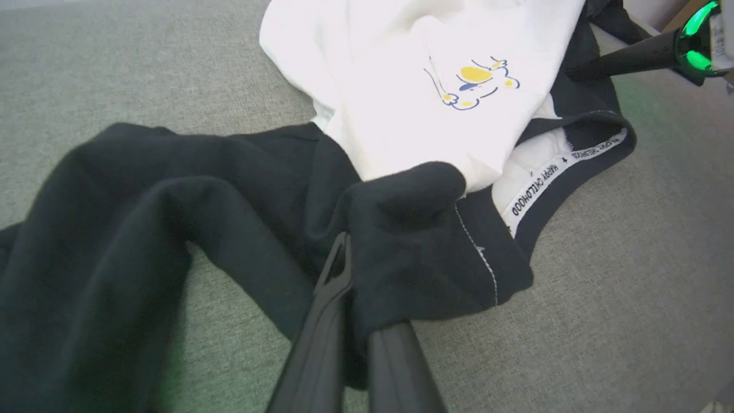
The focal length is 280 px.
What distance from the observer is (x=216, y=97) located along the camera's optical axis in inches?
6.73

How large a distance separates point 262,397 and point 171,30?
0.850 feet

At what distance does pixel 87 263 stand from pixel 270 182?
0.273 feet

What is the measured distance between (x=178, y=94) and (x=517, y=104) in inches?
8.51

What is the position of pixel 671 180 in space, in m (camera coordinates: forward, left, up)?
(0.207, -0.240, 0.015)

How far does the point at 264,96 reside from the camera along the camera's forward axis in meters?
0.177

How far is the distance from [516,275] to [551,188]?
0.067 metres

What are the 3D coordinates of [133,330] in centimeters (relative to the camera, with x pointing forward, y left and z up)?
(10.7, 9.1, -5.2)

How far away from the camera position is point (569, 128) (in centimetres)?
20.0

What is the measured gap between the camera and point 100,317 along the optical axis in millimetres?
101

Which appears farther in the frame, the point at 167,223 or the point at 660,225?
the point at 660,225

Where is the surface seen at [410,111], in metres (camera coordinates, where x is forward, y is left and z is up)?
(0.171, -0.028, 0.053)

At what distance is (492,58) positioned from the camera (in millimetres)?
223

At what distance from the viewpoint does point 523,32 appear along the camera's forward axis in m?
0.232

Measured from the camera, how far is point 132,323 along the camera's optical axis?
10.7cm

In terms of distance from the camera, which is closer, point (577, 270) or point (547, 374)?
point (547, 374)

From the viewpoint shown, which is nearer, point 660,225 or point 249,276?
point 249,276

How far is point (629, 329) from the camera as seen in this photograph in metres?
0.150

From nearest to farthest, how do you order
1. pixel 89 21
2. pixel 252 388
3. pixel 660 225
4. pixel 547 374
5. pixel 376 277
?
pixel 376 277, pixel 252 388, pixel 547 374, pixel 660 225, pixel 89 21

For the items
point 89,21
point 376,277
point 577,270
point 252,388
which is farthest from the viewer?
point 89,21

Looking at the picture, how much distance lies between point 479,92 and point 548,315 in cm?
14.6

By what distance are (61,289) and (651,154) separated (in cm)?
37.8

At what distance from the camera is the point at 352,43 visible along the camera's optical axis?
20.1 cm
